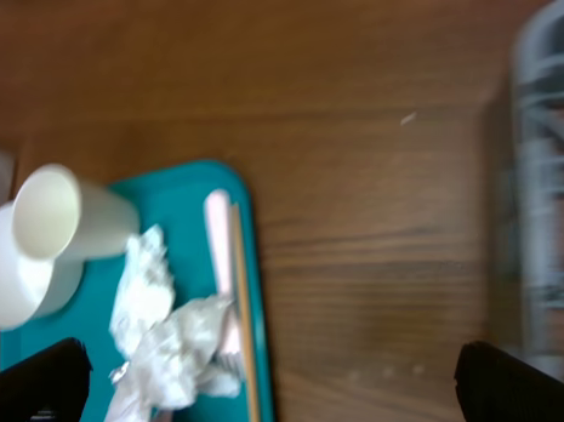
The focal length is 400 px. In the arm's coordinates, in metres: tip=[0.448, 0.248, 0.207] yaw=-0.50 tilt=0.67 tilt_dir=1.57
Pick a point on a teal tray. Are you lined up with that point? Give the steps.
Teal tray: pixel (169, 192)
Spot straight below the gripper: (374, 303)
Offset right in the image ≈ -0.185 m
Offset up in the image ≈ 0.097 m
Image right, in the arm's axes = (cos(yaw), sin(yaw)) = (cos(-0.50), sin(-0.50)) = (0.878, -0.479)
Image up, in the arm's axes = (-sin(yaw), cos(yaw)) = (0.479, 0.878)
Move = offset right × image right + offset up × image up = -0.185 × (0.878, -0.479) + 0.097 × (0.479, 0.878) = (-0.116, 0.174) m
New position = tip + move = (0.448, 0.248) + (-0.116, 0.174) = (0.332, 0.422) m
Distance to move = √((-0.116)² + 0.174²) = 0.209 m
Lined up (within 0.02 m)? 0.209 ≥ 0.02, so no
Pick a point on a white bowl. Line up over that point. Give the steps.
White bowl: pixel (23, 286)
Spot straight below the gripper: (374, 303)
Offset right in the image ≈ -0.361 m
Offset up in the image ≈ 0.007 m
Image right, in the arm's axes = (cos(yaw), sin(yaw)) = (cos(-0.50), sin(-0.50)) = (0.878, -0.479)
Image up, in the arm's axes = (-sin(yaw), cos(yaw)) = (0.479, 0.878)
Move = offset right × image right + offset up × image up = -0.361 × (0.878, -0.479) + 0.007 × (0.479, 0.878) = (-0.314, 0.179) m
New position = tip + move = (0.448, 0.248) + (-0.314, 0.179) = (0.134, 0.427) m
Distance to move = √((-0.314)² + 0.179²) = 0.361 m
Already lined up (within 0.02 m)? 0.361 ≥ 0.02, so no
